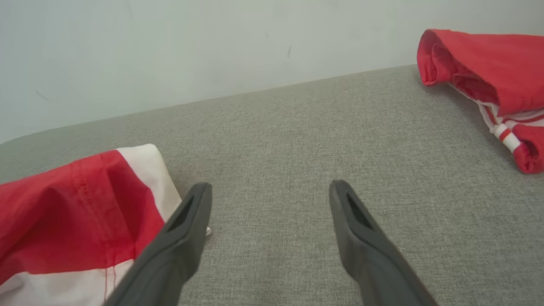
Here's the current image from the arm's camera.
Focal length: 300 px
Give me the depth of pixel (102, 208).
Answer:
It's 18.9 centimeters away.
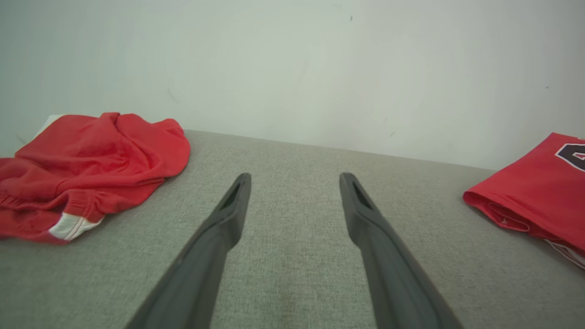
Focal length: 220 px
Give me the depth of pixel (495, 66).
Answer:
It's 51.0 centimeters away.
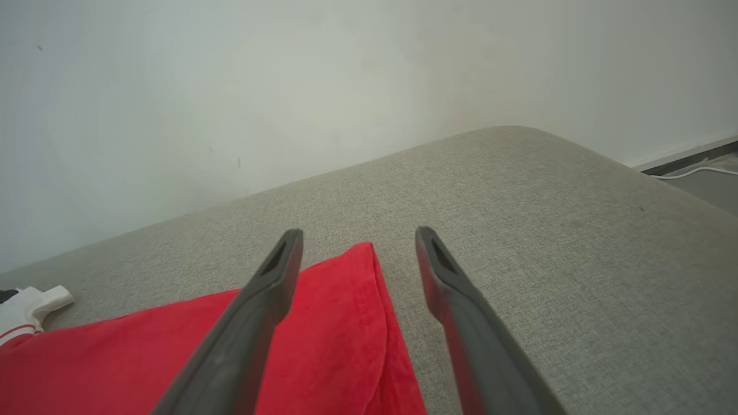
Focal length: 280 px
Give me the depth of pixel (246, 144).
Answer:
It's 47.5 centimeters away.
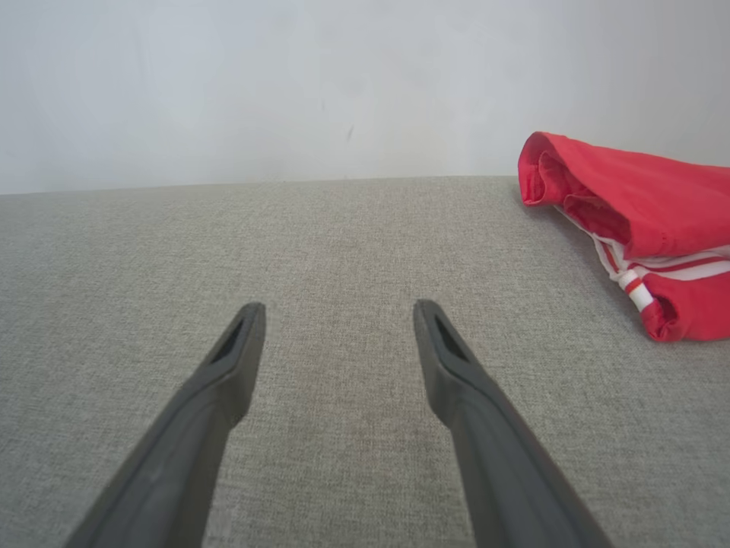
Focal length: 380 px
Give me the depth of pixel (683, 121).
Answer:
It's 45.2 centimeters away.
